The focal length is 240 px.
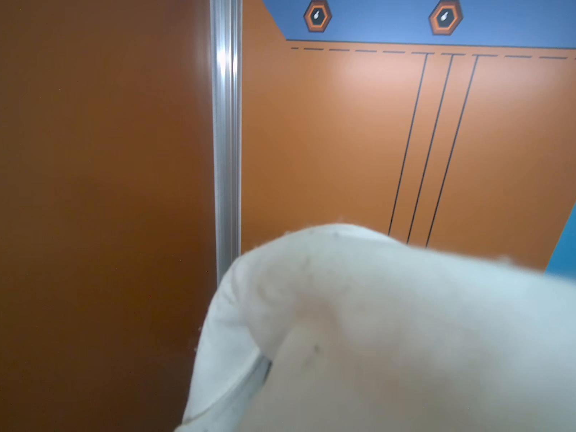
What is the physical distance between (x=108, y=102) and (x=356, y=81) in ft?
1.180

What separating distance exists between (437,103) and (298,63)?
0.246 metres

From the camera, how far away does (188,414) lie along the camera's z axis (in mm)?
129

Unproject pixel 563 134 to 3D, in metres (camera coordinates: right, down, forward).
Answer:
(0.428, -0.118, 0.353)

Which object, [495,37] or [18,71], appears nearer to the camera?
[18,71]

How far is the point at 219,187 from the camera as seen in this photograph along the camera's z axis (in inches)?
19.68

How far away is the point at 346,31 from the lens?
393mm

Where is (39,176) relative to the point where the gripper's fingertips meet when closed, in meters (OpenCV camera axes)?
(-0.234, -0.084, 0.140)

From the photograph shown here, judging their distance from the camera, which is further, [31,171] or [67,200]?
[67,200]

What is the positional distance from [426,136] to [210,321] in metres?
0.432

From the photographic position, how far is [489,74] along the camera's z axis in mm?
356

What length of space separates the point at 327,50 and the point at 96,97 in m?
0.342

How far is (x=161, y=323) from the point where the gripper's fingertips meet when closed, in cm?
40.5

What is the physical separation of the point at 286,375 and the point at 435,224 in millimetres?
465

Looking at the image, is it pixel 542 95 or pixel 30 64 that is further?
pixel 542 95

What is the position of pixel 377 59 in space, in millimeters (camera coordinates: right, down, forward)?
(149, -244, 392)

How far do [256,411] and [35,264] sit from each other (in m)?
0.295

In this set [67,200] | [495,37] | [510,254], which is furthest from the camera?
[510,254]

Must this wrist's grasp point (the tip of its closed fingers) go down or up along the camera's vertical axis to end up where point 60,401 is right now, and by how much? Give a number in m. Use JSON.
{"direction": "down", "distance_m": 0.144}

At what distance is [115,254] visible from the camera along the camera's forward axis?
1.056 feet

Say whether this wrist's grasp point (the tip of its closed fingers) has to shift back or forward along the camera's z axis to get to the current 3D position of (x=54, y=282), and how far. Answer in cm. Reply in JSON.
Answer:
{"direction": "forward", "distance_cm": 16.7}

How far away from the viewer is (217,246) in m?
0.543

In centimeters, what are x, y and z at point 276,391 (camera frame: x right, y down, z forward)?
(-0.3, 4.6, 6.9)

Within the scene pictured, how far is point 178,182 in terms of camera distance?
401 millimetres

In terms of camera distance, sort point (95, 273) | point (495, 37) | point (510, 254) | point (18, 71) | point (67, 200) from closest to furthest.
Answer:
point (18, 71) → point (67, 200) → point (95, 273) → point (495, 37) → point (510, 254)

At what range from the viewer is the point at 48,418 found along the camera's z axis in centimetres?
27.6

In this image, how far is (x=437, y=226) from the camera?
0.445 meters
